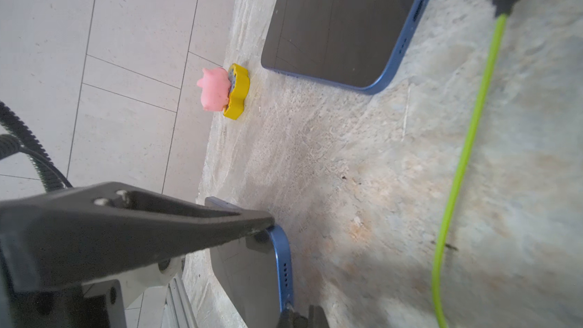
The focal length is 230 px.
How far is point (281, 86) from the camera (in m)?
0.201
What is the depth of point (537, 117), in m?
0.069
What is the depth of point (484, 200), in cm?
7.7
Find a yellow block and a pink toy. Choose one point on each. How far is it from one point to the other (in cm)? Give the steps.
Yellow block: at (233, 109), depth ≈ 26.5 cm
Pink toy: at (215, 83), depth ≈ 25.3 cm
Offset across the image ≈ 2.8 cm
Depth offset = 26.5 - 25.3 = 1.2 cm
Straight-line distance = √(offset across the image² + depth offset²) = √(2.8² + 1.2²) = 3.0 cm
